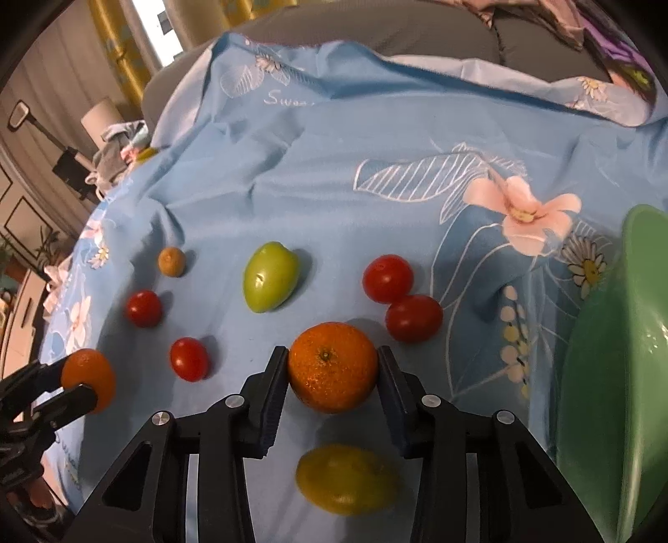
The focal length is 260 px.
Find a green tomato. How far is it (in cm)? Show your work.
Location: (270, 276)
Edge pixels: (249, 309), (288, 249)
Span in the image = √((288 - 249)² + (309 - 249)²) = 72 px
True span ≈ 4.3 cm
Distance = focal length × true span / span in the image = 260 × 4.3 / 72 = 15.5 cm
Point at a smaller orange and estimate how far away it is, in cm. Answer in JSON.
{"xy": [332, 368], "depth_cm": 9.9}
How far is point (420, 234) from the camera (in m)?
0.160
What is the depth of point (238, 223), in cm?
20.5
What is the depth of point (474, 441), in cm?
6.1
